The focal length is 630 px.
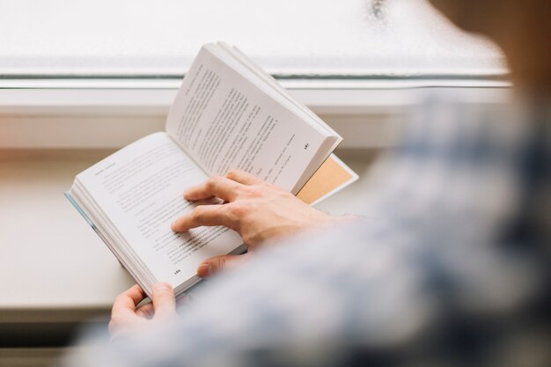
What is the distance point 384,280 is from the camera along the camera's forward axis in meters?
0.32

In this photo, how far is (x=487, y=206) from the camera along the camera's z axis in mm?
319

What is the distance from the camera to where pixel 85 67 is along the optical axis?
1.04 m

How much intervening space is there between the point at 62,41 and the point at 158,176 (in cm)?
37

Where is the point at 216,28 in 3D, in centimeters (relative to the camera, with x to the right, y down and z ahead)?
(-10, -26, 106)

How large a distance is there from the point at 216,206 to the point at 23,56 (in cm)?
50

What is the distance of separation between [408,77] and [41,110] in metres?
0.60

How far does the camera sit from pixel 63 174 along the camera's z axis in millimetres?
1027

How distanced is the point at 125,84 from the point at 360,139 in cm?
40

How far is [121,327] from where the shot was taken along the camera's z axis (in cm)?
70

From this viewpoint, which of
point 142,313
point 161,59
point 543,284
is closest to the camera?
point 543,284

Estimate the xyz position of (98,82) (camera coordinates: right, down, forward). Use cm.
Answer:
(-29, -17, 104)

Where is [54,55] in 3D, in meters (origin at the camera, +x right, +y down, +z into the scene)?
(-0.37, -0.21, 1.04)

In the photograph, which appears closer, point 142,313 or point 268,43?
point 142,313

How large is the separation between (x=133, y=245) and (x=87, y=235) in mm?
210

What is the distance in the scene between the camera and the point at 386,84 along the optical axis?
1058 mm

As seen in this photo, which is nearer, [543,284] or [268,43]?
[543,284]

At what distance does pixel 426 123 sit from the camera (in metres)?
0.40

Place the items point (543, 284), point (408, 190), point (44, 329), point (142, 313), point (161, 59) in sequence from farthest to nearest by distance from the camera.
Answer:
point (161, 59)
point (44, 329)
point (142, 313)
point (408, 190)
point (543, 284)

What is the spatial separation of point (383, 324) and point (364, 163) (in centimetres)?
76

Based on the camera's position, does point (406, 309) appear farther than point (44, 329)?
No

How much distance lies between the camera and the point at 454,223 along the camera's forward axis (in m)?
0.32

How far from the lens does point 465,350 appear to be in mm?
293
